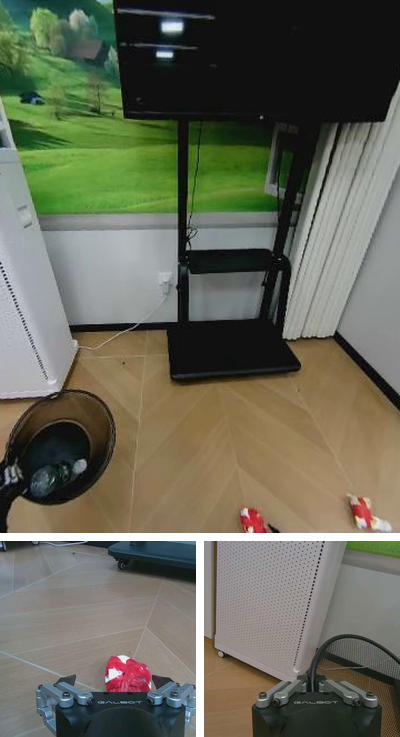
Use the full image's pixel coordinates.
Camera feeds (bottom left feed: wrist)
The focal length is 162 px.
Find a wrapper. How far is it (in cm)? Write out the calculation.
Position in the image: (126, 674)
Edge pixels: (105, 673), (150, 673)
Size in the image = 150 - 105 = 45 px
Real size ~ 6.5 cm
Distance from the camera = focal length * real size / size in the image = 162 * 6.5 / 45 = 23.4 cm
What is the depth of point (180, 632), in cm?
37.6
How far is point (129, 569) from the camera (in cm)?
73.6
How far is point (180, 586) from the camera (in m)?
0.615
